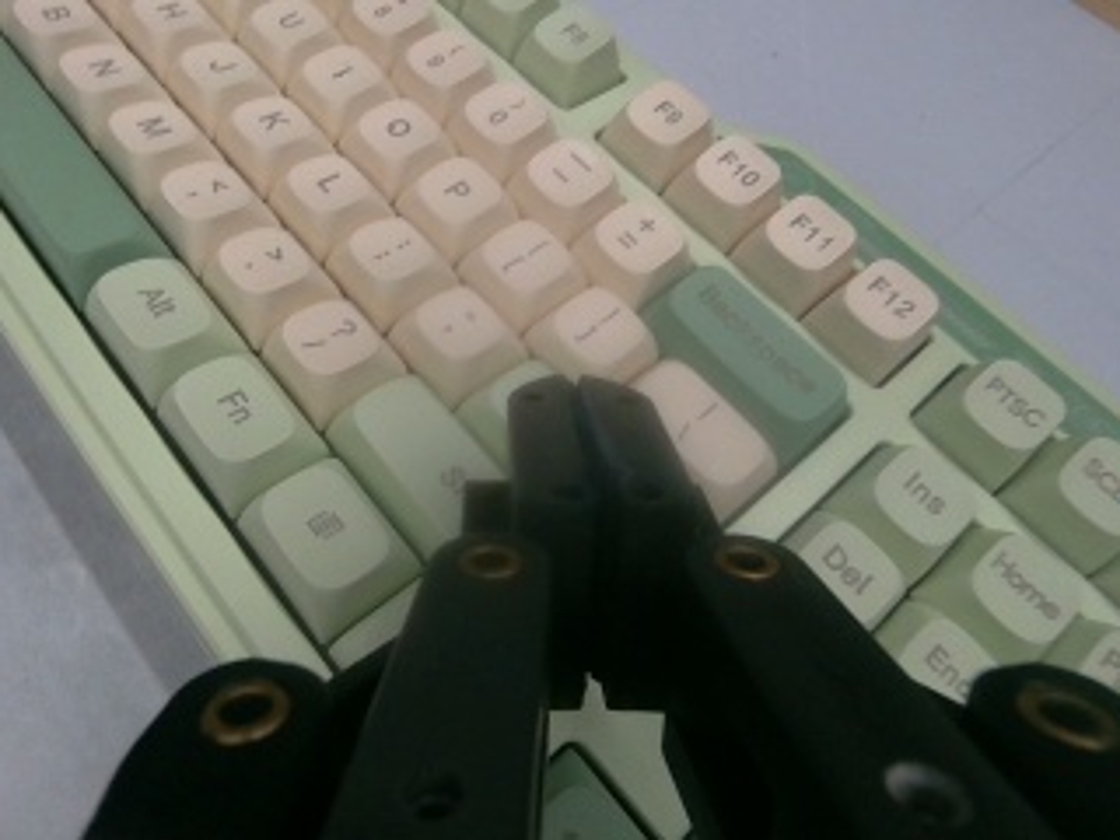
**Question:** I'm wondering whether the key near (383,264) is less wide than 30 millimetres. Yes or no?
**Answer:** yes

